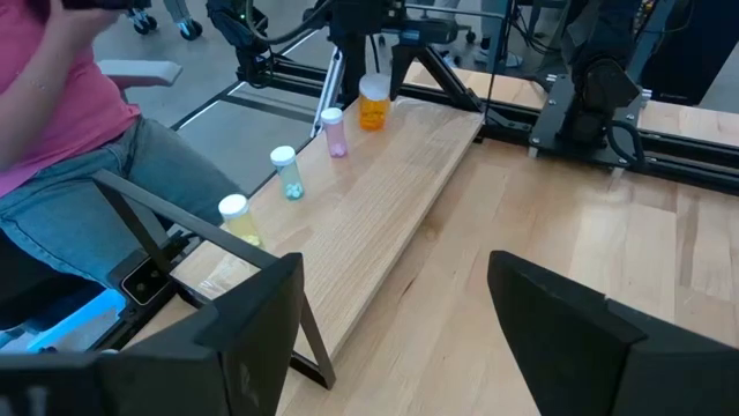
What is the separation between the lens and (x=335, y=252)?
1.267 feet

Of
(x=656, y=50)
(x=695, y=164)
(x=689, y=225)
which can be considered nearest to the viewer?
(x=689, y=225)

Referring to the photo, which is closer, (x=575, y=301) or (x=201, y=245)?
(x=575, y=301)

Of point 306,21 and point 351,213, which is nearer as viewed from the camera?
point 351,213

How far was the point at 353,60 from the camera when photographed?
576 mm

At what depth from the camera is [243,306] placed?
2.73 inches

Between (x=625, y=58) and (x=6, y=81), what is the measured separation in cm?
78.2

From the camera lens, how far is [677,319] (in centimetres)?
35.0

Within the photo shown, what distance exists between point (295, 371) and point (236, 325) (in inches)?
12.68

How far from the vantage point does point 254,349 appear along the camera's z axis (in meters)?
0.068

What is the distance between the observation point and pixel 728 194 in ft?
1.473

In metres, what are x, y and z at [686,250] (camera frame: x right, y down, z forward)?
(0.345, 0.048, 0.400)

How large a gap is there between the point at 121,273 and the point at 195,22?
3735 mm

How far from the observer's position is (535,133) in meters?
0.525

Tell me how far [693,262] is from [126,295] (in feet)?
1.958

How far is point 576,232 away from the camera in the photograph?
430mm

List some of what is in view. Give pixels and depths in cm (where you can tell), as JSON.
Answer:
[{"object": "person", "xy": [69, 127]}, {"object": "pink bottle", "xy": [335, 131], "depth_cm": 46.5}, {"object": "shelf", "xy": [381, 198], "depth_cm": 43.6}]

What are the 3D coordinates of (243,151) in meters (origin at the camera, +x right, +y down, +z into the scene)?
(-0.720, -0.308, 2.088)
